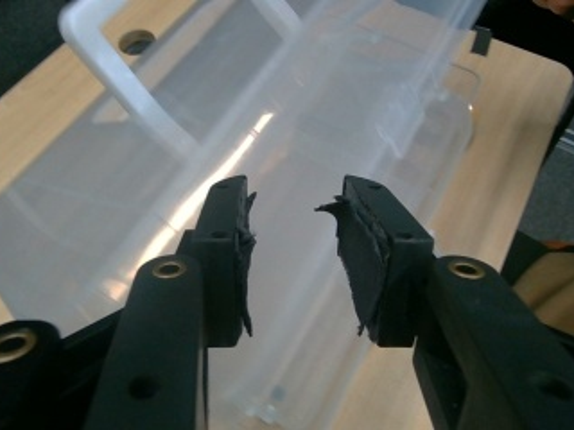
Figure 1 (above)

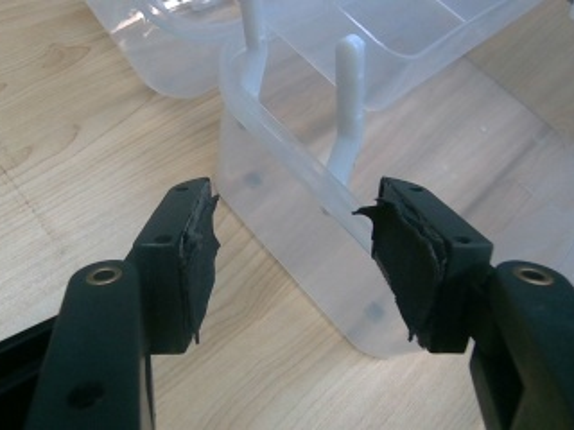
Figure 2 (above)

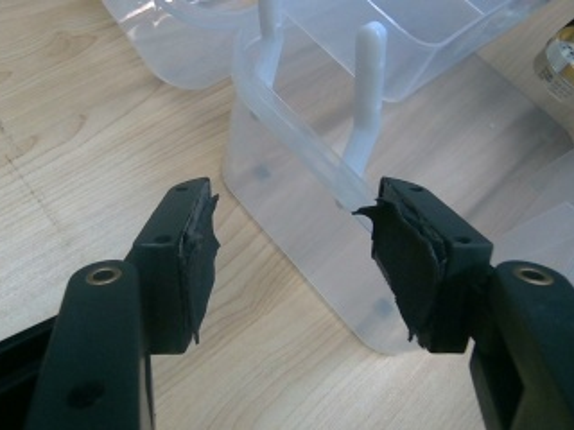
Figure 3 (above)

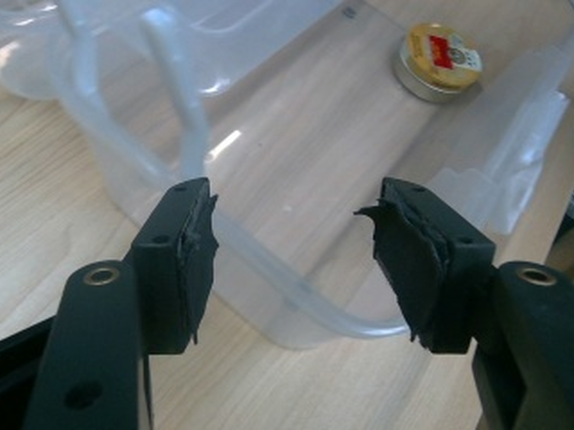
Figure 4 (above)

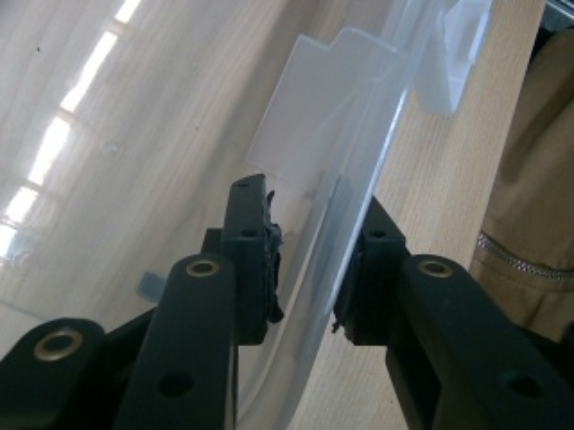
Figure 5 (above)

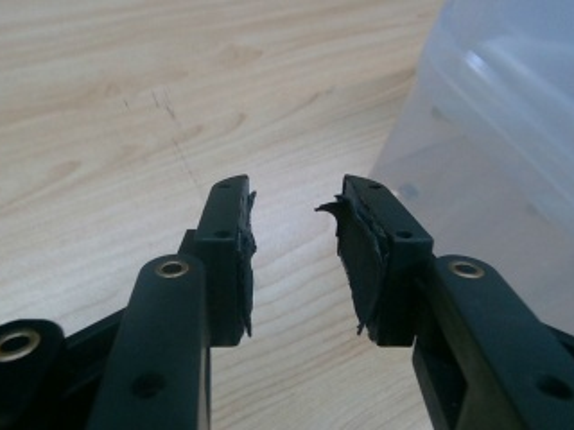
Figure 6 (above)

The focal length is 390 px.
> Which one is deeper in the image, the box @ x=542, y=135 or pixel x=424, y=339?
The box @ x=542, y=135
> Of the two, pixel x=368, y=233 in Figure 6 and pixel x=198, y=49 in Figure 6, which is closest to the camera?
Pixel x=368, y=233 in Figure 6
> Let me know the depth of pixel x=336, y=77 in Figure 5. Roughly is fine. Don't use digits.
Eighty-one millimetres
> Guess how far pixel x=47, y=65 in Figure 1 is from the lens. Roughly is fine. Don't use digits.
Four hundred ninety-six millimetres
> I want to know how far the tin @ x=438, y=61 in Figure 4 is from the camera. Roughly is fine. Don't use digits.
Three hundred twenty-three millimetres
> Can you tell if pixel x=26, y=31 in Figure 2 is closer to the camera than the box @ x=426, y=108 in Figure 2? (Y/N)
Y
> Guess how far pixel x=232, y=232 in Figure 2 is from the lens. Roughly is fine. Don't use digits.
Two hundred fifty-five millimetres
